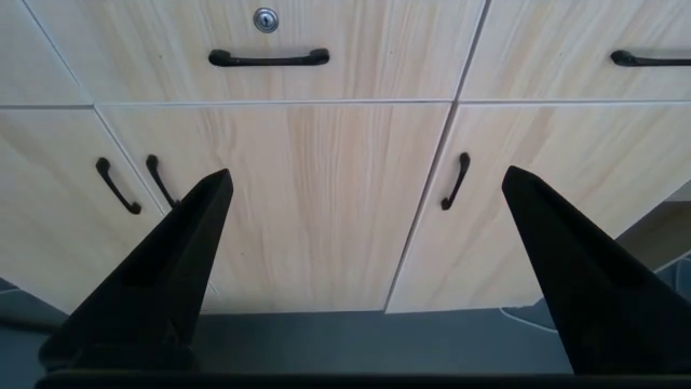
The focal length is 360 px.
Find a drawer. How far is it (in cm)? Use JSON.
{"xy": [135, 44], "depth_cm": 35.9}
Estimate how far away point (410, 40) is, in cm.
38.3
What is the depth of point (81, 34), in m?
0.345
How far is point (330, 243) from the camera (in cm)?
78.3
